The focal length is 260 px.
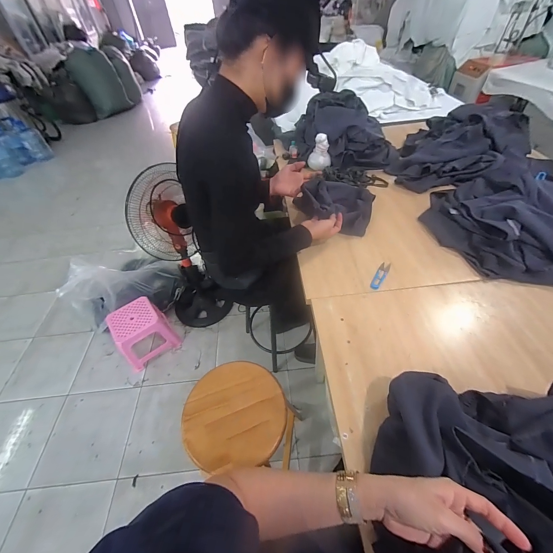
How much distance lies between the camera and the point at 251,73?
23.37 inches

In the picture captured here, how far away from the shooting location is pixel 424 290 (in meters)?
0.743

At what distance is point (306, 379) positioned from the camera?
1322 mm

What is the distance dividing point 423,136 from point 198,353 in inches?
63.19

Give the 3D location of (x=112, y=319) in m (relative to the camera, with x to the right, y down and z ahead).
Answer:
(-0.865, 0.229, 1.387)

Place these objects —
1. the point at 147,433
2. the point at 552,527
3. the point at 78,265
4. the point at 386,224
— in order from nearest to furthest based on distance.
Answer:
the point at 552,527
the point at 386,224
the point at 147,433
the point at 78,265

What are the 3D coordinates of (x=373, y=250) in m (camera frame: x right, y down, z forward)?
(0.318, -0.087, 0.859)

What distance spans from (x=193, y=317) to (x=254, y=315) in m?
0.412

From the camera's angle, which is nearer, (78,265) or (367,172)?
(367,172)

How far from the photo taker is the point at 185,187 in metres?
0.744

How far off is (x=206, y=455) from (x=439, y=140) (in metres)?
1.440

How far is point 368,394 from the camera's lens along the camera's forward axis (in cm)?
56.7

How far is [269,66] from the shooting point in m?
0.577

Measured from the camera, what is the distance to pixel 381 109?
5.277ft

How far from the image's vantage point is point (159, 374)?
1396 millimetres

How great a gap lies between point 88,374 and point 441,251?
175.6cm

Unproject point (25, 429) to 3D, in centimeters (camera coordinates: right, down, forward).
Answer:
(-119.0, 72.5, 124.5)

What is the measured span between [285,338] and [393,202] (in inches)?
36.34

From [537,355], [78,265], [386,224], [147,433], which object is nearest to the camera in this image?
[537,355]

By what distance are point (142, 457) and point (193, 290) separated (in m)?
0.906

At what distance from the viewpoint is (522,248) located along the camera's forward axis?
75.8 cm

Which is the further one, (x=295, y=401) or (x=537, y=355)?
(x=295, y=401)

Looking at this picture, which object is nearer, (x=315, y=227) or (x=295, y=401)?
(x=315, y=227)
